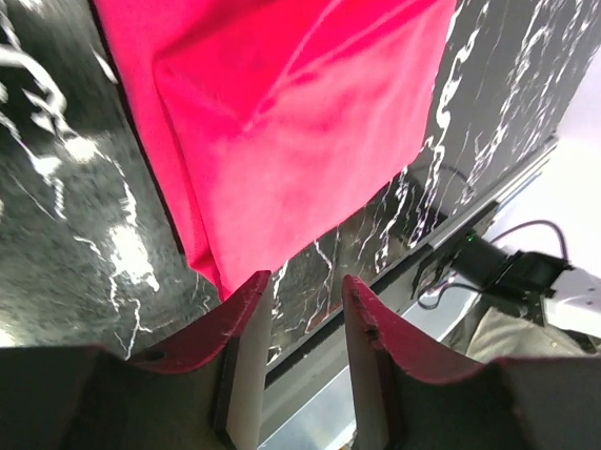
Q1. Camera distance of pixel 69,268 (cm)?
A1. Roughly 17.4 cm.

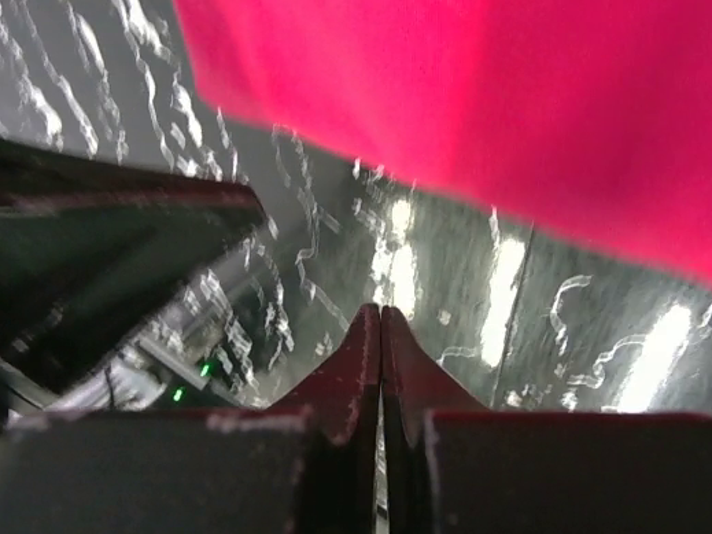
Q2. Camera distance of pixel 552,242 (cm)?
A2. Roughly 16.9 cm.

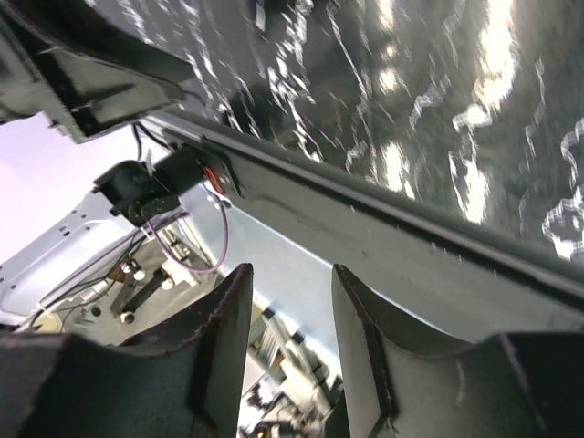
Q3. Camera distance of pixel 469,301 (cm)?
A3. Roughly 30.2 cm.

